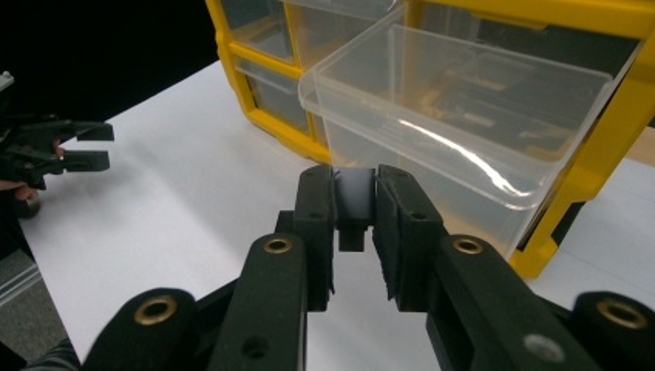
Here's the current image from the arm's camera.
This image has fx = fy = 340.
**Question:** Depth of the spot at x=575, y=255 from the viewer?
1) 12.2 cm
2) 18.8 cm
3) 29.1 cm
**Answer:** 3)

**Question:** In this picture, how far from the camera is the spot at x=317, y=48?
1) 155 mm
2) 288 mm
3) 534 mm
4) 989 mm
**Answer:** 2)

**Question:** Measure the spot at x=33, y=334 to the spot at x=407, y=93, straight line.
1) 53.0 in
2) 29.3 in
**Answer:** 1)

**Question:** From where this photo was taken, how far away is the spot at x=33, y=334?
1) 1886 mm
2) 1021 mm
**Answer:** 2)

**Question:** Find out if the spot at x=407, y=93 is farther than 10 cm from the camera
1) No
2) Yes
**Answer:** 2)

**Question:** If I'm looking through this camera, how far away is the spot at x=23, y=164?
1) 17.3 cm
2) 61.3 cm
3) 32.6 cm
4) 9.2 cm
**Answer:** 3)

